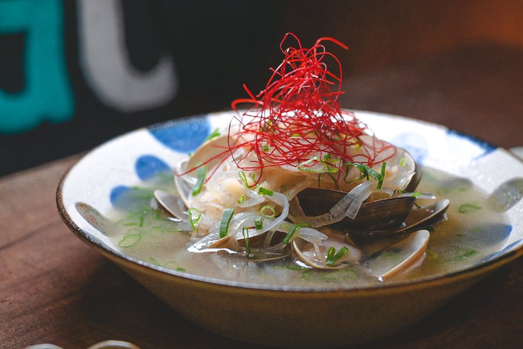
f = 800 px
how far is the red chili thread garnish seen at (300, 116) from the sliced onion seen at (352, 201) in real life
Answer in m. Just about 0.07 m.
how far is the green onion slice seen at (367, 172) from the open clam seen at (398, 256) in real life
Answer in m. Just about 0.05 m.
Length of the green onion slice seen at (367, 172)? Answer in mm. 19 mm.
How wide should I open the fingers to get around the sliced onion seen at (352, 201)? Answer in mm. It's about 9 mm across.
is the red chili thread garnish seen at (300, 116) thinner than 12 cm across Yep
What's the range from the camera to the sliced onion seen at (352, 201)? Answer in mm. Looks like 385 mm.
